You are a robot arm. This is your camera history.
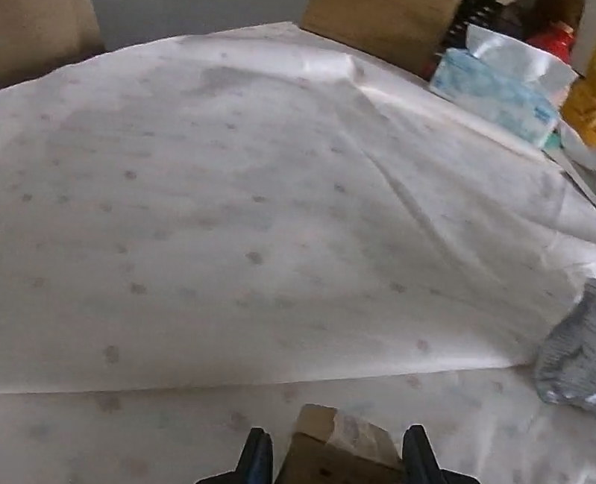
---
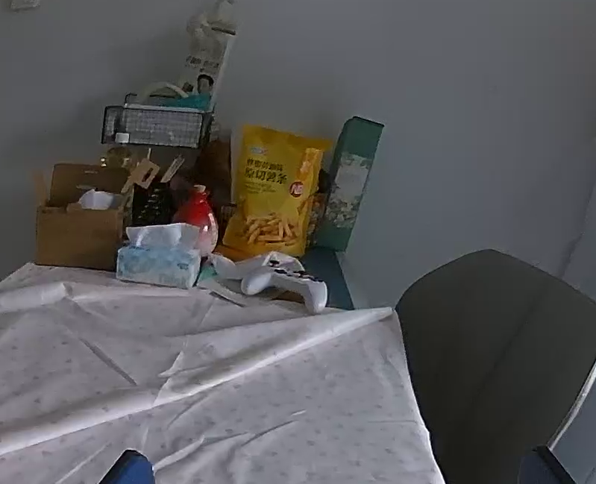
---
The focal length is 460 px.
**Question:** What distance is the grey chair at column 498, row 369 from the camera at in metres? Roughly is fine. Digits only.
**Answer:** 0.81

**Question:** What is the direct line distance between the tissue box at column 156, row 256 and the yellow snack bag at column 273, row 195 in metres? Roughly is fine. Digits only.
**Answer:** 0.34

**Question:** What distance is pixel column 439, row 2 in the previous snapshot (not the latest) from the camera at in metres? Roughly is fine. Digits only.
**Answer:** 0.45

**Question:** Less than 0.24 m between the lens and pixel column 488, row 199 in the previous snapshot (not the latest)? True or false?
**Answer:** false

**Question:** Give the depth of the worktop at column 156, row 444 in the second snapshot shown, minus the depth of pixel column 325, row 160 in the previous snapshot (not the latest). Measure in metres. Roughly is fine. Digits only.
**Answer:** 0.12

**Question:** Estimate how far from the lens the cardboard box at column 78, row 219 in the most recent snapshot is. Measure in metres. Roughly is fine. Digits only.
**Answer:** 0.76

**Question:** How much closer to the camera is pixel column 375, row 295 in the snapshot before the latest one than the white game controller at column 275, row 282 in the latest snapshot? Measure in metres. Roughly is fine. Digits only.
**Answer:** 0.60

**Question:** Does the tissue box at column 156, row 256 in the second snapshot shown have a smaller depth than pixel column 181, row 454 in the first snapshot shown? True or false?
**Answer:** false

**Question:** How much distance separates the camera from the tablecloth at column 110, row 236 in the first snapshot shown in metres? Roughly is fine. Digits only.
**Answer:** 0.20

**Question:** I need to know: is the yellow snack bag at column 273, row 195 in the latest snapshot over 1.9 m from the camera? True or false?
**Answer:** false

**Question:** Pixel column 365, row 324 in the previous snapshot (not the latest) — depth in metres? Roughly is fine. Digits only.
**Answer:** 0.20

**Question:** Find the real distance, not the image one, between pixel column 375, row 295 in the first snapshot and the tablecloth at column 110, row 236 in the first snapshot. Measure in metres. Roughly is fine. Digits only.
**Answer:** 0.13

